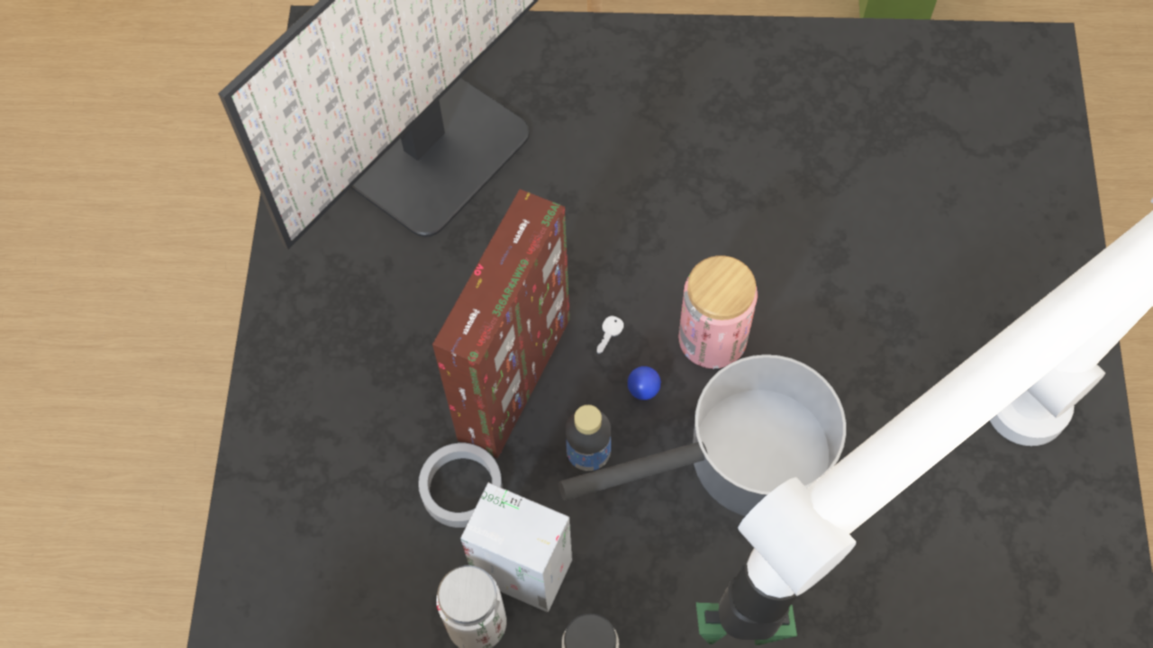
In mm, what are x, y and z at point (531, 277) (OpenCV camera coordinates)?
(-47, -49, 1463)

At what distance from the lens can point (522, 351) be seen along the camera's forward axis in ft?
5.090

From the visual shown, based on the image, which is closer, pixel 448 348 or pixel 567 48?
pixel 448 348

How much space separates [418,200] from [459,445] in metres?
0.351

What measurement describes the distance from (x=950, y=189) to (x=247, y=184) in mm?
1405

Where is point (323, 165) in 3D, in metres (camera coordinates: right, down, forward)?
(-0.294, -0.185, 1.608)

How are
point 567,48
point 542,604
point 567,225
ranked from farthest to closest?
1. point 567,48
2. point 567,225
3. point 542,604

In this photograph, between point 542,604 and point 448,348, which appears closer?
point 448,348

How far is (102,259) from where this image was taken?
2.580m

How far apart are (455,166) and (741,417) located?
1.655ft

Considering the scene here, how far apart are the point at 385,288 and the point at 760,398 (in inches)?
19.35

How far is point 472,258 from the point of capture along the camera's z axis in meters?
1.767

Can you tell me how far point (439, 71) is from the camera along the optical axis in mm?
1704

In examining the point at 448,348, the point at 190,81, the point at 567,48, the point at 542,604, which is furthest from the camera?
the point at 190,81

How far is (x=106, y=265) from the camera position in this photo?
2575 mm

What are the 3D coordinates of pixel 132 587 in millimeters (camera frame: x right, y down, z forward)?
(-742, 441, 2308)

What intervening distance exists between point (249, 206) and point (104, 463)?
55.4 centimetres

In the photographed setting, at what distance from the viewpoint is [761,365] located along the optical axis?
161.7 cm

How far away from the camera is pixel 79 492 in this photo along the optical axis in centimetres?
238.2

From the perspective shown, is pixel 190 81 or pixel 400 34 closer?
pixel 400 34

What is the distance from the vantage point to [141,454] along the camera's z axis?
7.908ft

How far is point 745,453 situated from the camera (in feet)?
5.391

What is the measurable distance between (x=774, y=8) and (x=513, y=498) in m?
1.652
